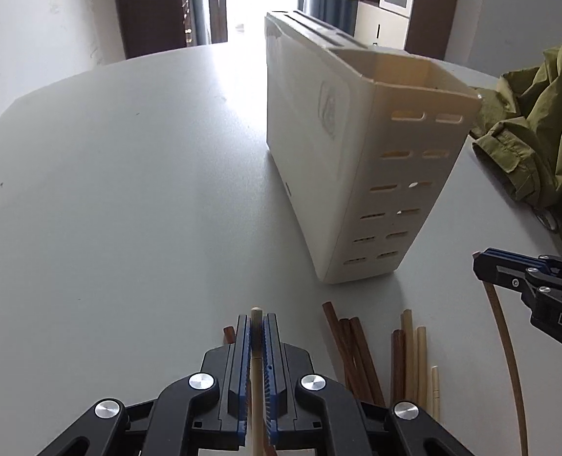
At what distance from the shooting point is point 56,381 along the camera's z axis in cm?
16.6

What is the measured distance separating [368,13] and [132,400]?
2916 mm

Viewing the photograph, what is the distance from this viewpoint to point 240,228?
277mm

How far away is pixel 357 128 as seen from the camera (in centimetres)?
14.8

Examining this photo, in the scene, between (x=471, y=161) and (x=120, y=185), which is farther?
(x=471, y=161)

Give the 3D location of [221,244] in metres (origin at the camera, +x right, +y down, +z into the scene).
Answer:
(-0.053, 0.014, 0.264)

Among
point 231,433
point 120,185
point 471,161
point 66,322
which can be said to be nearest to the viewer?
point 231,433

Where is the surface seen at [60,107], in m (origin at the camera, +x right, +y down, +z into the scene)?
(-0.446, -0.264, 0.464)

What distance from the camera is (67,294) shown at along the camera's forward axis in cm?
21.8

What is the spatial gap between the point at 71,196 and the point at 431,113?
367 millimetres

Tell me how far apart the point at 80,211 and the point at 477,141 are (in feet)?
1.781

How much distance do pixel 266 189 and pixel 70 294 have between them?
22.2 centimetres

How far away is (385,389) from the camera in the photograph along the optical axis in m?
0.187

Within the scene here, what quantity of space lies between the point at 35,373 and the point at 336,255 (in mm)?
265

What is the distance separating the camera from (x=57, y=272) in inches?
9.10

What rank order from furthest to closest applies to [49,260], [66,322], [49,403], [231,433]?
[49,260]
[66,322]
[49,403]
[231,433]

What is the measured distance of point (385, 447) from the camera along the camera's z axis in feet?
0.199

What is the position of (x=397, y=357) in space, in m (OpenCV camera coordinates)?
(0.090, 0.095, 0.201)

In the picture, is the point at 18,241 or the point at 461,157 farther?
the point at 461,157

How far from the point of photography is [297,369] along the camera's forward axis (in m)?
0.088

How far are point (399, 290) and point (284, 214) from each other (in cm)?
12.9

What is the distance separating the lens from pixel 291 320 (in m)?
0.221

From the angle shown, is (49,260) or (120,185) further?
(120,185)
